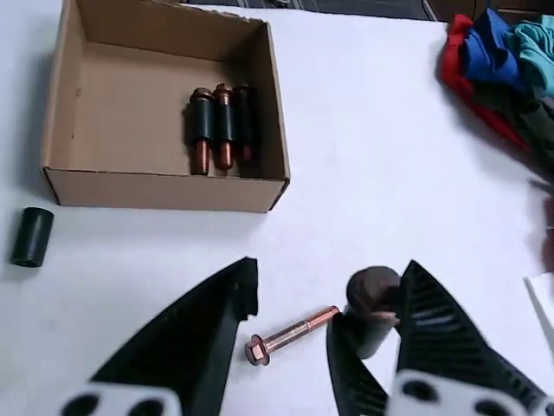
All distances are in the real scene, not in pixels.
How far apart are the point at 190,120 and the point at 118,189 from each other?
3.84 inches

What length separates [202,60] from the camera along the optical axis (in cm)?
35.6

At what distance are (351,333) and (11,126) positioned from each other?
28.0cm

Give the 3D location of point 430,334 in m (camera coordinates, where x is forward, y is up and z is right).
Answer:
(0.091, -0.029, 0.036)

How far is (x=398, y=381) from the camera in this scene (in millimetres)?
76

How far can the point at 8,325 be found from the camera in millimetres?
231

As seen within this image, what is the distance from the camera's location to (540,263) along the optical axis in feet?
1.22

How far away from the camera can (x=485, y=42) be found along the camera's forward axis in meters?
0.43

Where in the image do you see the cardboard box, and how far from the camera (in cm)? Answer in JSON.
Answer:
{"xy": [164, 189], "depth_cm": 26.0}

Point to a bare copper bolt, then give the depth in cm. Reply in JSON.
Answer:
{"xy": [291, 334], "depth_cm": 26.8}

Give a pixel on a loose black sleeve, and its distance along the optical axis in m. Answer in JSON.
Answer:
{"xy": [32, 237], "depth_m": 0.240}

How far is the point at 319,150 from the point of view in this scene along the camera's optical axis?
35.5 cm

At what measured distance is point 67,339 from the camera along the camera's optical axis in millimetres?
237

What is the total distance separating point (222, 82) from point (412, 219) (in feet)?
0.69

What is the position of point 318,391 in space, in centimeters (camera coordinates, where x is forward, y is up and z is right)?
(26.6, -12.4, 2.8)

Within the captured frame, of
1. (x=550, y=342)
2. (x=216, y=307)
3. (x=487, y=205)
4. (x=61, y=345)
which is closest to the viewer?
(x=216, y=307)

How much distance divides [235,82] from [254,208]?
129 millimetres

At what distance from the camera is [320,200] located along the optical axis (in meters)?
0.33

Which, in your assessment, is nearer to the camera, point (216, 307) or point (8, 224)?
point (216, 307)

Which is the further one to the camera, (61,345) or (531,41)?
(531,41)
